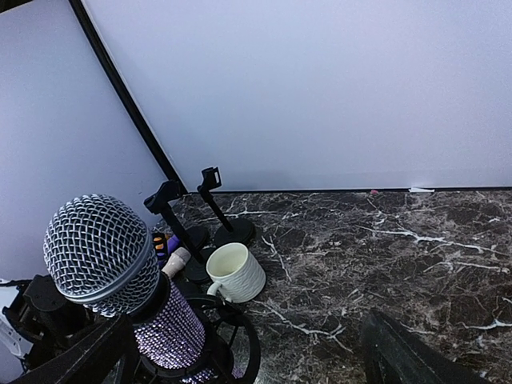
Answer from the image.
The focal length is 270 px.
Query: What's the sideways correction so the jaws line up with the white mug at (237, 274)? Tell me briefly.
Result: That's 23 mm left.
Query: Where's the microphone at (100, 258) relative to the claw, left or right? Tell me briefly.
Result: For the microphone at (100, 258), it's left.
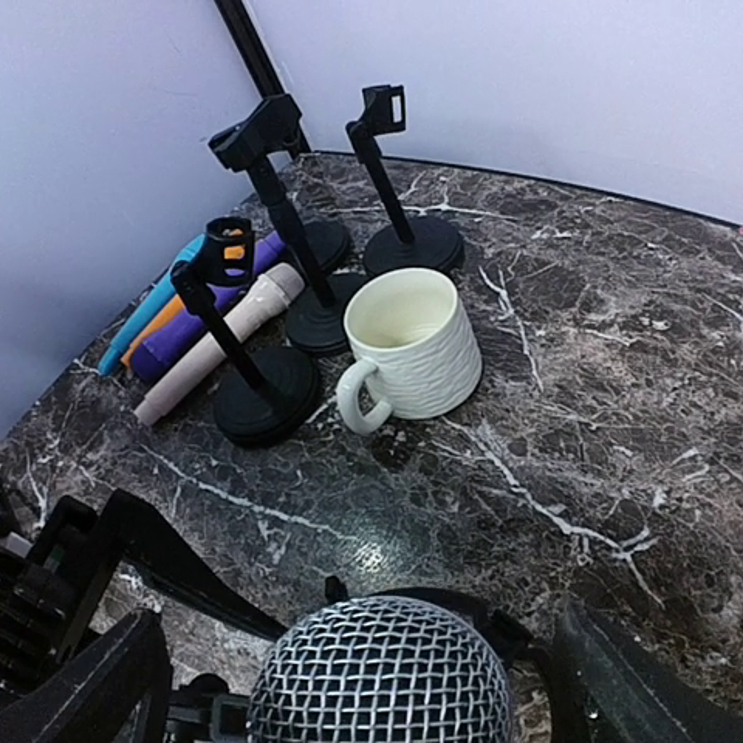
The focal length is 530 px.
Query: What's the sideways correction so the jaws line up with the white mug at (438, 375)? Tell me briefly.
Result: That's 57 mm right.
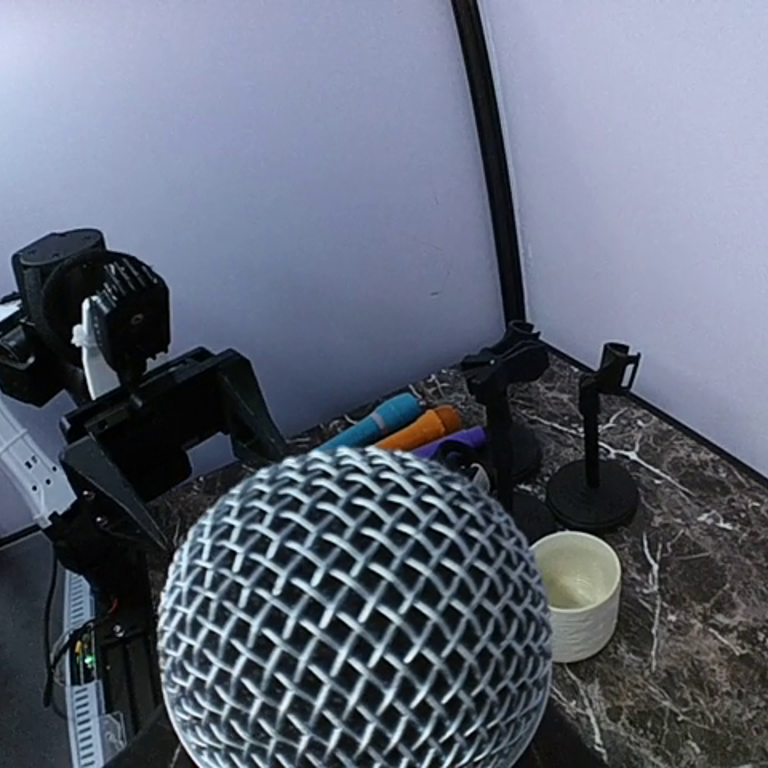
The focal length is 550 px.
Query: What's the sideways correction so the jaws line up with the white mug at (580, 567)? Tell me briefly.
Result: That's 206 mm right.
